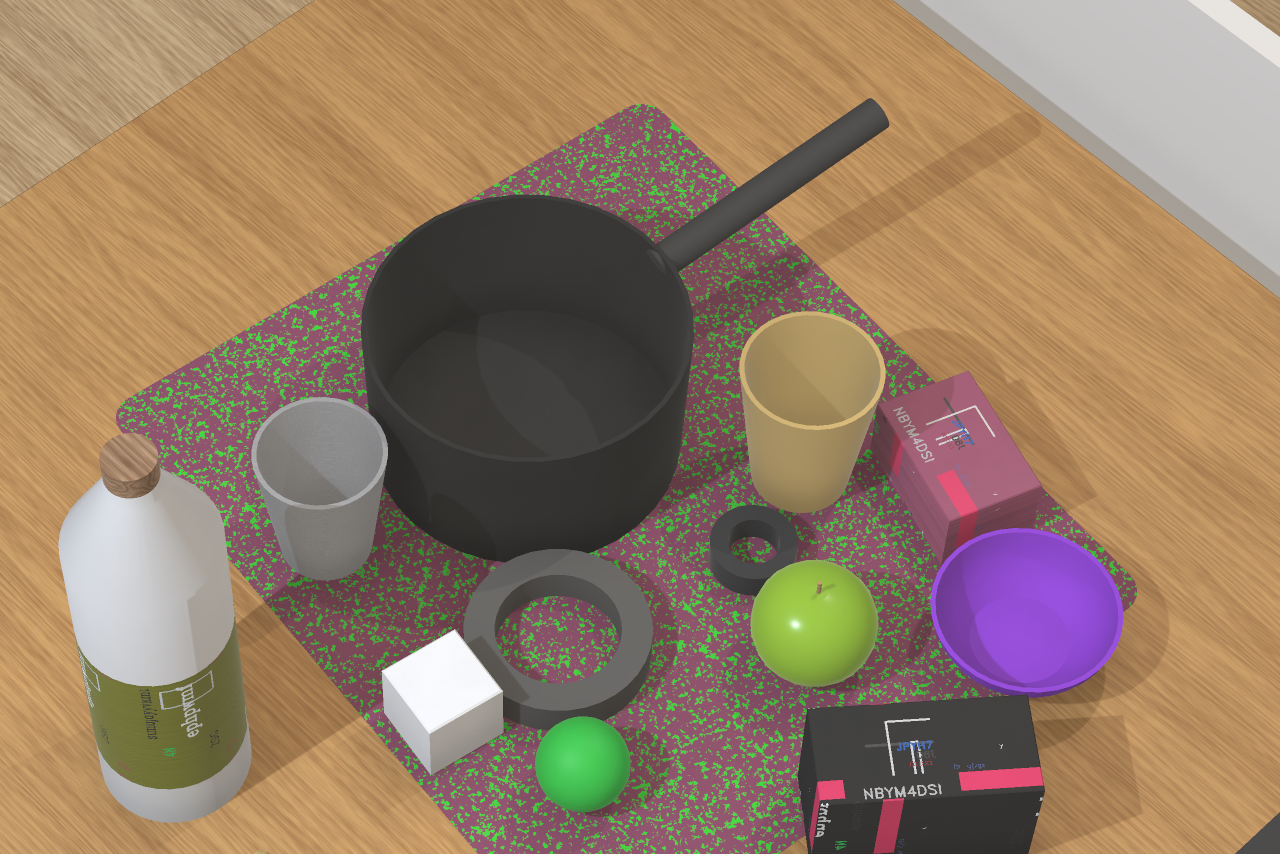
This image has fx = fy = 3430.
Input: The point at x=712, y=275 vs the box at x=921, y=777, which is nearer the lens?
Output: the box at x=921, y=777
Input: Looking at this photo, what's the depth of the pot at x=548, y=358? Roughly is fine.
Output: 2.2 meters
Input: What depth does the camera see the cup at x=813, y=391 at? Roughly is fine.
Output: 2.1 meters
Input: How far does the camera sit from the point at x=1002, y=643? Roughly is fine.
Output: 2.1 meters
Input: how far is it the pot at x=548, y=358 to the box at x=921, y=777
Roughly is fine.
Output: 0.4 meters
Input: What's the depth of the point at x=509, y=119 in this frame? Roughly is fine.
Output: 2.3 meters
Input: The point at x=590, y=236 — depth? Roughly is fine.
Output: 2.1 meters
Input: Checking: how far is the point at x=850, y=562 from my camera right now? Roughly is fine.
Output: 2.1 meters
